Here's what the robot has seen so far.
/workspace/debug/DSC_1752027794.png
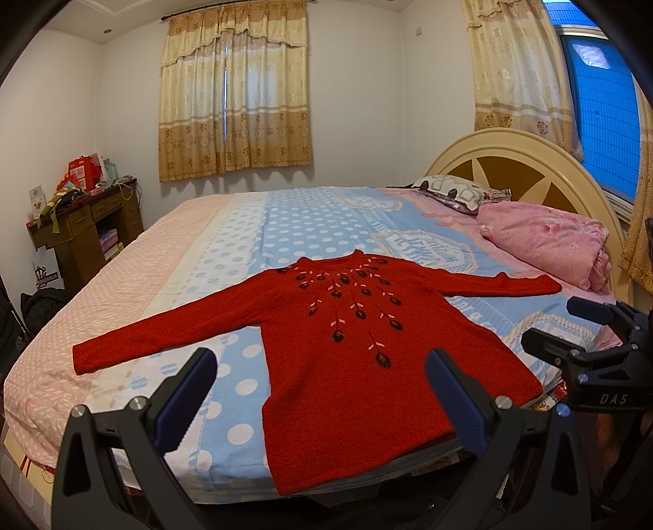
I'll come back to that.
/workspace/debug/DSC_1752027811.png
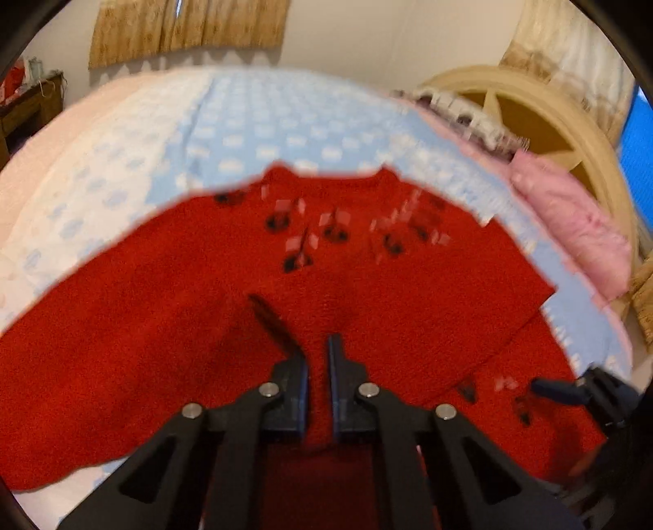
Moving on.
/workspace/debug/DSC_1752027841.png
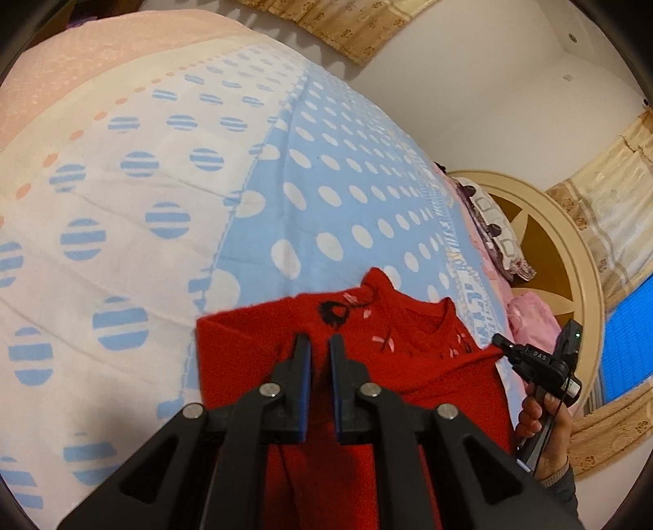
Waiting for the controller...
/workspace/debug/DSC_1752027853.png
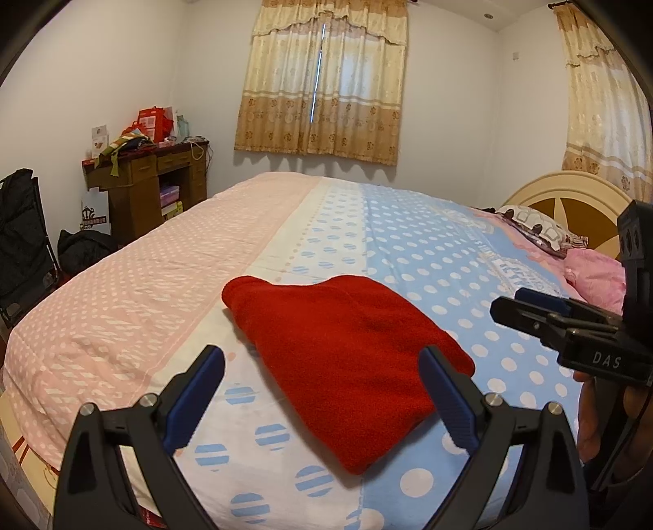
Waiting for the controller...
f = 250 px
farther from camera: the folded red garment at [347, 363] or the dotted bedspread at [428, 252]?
dotted bedspread
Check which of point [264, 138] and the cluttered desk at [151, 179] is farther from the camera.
point [264, 138]
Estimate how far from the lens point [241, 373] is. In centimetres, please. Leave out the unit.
21.1
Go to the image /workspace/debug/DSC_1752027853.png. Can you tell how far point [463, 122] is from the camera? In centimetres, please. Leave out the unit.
168.0
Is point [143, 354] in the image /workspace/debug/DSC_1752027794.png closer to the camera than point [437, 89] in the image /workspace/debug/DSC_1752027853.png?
yes
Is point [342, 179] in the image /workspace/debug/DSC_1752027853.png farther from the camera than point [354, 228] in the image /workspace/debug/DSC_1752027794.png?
yes
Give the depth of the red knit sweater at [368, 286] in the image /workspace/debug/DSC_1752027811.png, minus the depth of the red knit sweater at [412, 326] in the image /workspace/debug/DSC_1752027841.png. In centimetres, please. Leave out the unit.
-6.6
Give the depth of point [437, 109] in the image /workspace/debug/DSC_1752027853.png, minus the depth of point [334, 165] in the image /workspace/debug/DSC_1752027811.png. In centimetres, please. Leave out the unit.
139.7
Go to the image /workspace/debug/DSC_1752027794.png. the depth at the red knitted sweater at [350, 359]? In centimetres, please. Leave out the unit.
32.2
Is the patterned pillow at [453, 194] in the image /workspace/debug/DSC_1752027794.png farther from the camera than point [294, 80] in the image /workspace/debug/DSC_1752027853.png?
no
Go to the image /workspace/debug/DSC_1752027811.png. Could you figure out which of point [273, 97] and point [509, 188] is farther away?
point [509, 188]
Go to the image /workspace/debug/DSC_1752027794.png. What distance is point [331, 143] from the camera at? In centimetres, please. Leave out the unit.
209.5
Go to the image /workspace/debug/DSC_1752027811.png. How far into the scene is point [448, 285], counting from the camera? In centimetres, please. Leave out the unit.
17.9
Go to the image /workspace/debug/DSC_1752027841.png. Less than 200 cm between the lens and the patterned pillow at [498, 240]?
yes
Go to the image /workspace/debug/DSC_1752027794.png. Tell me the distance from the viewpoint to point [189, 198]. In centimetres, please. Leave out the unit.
210.7
